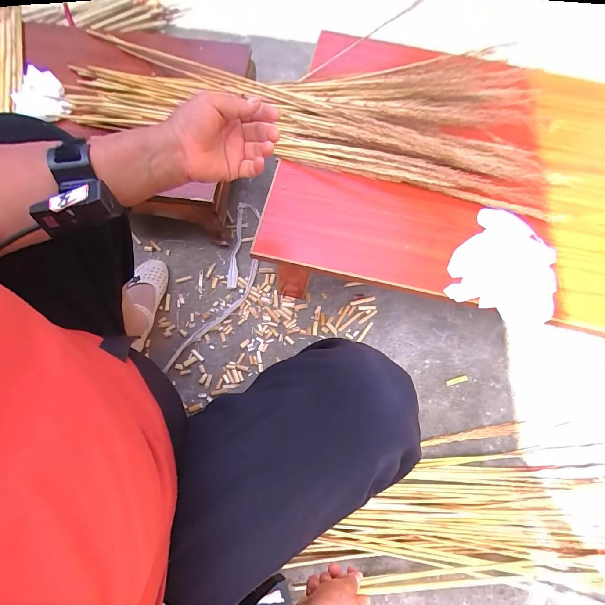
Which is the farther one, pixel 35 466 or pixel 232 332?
pixel 232 332

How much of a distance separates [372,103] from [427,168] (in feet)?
0.507

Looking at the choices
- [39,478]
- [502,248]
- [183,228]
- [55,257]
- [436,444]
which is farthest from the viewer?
[183,228]

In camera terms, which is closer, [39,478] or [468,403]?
[39,478]

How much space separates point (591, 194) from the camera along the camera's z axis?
0.537 metres

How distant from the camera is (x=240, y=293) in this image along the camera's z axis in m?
0.723

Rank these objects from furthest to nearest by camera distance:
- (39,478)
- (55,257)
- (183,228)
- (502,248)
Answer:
(183,228) > (502,248) > (55,257) > (39,478)

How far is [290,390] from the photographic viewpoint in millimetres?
286

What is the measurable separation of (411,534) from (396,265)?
0.499 m

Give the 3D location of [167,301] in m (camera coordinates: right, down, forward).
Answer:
(-0.318, -0.003, 0.719)

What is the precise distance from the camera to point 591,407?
67.5 cm

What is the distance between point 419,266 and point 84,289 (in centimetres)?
48.0

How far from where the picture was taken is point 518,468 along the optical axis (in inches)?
24.59

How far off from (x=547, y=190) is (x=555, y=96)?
207 mm

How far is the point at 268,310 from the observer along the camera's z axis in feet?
2.353

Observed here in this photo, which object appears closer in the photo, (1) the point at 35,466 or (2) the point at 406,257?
(1) the point at 35,466

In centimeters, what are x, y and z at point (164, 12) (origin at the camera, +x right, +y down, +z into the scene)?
(-47.7, -100.4, 105.9)

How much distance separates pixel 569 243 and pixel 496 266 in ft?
0.491

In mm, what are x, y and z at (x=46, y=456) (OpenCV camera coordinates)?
(-147, 88, 176)

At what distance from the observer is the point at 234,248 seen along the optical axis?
75.6 centimetres

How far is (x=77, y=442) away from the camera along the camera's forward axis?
0.630ft

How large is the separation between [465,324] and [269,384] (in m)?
0.581

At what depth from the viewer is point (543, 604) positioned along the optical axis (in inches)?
21.85
